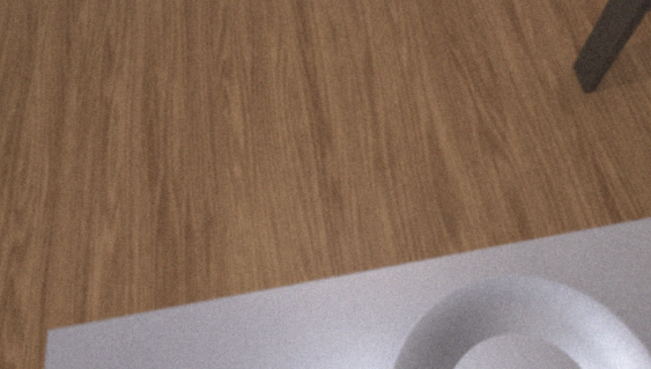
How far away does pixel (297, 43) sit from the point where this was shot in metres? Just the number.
1.67
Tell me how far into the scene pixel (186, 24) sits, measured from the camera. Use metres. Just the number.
1.77
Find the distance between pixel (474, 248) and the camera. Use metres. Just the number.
1.26
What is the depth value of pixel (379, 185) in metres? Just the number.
1.38
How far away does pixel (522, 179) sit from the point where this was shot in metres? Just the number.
1.33
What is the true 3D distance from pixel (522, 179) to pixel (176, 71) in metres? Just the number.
1.22
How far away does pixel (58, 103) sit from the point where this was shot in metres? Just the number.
1.67
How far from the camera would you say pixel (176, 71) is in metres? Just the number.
1.68
